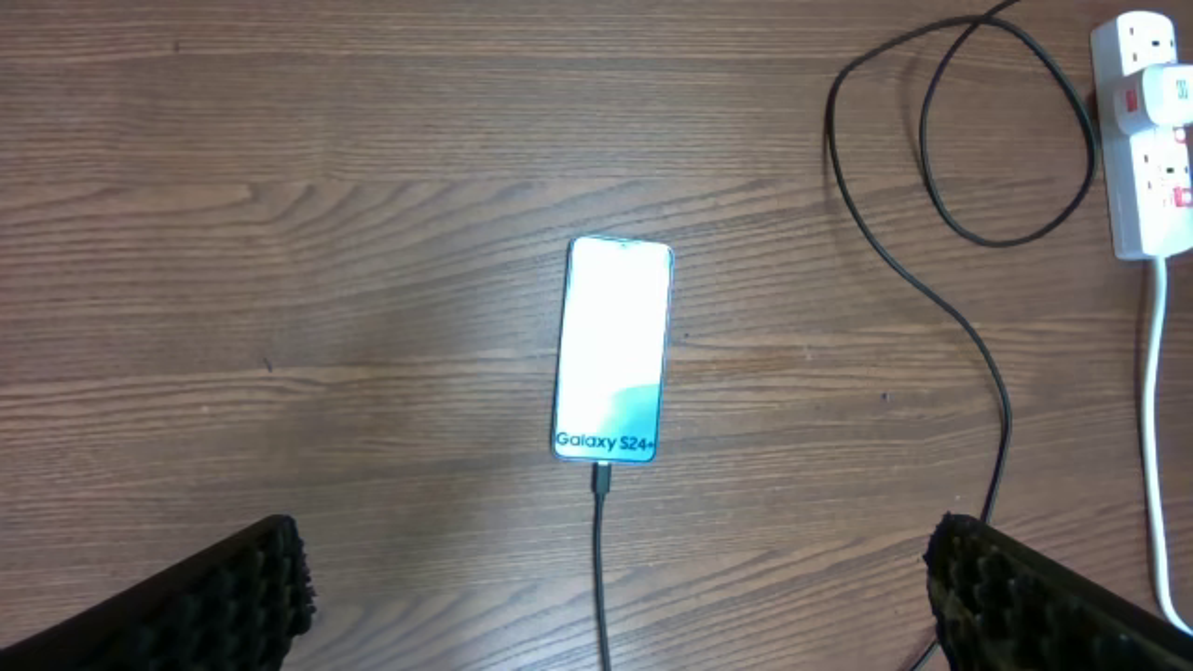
Question: Rotating the image by a full turn, which half holds the white adapter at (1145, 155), right or left?
[A] right [B] left
Answer: [A]

Question: If you packed items into a bag while scanning the picture left to right, would the phone go in after the white adapter?
[A] yes [B] no
Answer: [B]

